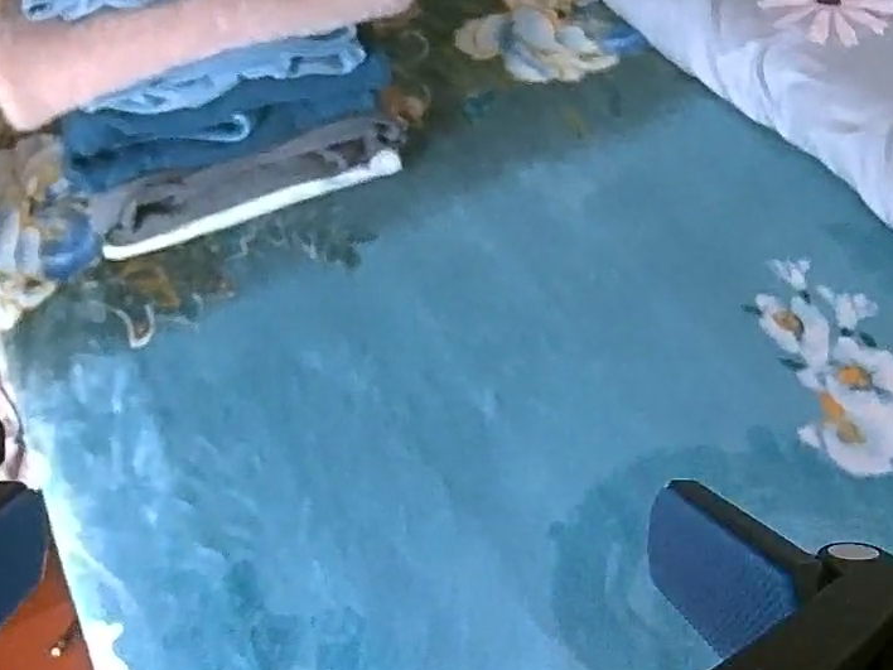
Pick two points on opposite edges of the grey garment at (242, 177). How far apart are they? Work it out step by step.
Physical size ~ 25.6 cm
Opposite edges: (96, 226), (400, 125)
Size in pixels = sqrt((400 - 96)**2 + (226 - 125)**2) = 320 px
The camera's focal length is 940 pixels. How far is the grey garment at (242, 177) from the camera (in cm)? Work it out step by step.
Distance from the camera = focal length * physical size / size in pixels = 940 * 25.6 / 320 = 75.2 cm
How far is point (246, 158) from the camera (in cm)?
72.7
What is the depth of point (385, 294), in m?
0.68
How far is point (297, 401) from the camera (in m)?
0.62
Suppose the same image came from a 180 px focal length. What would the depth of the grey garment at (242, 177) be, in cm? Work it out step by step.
Distance from the camera = focal length * physical size / size in pixels = 180 * 25.6 / 320 = 14.4 cm
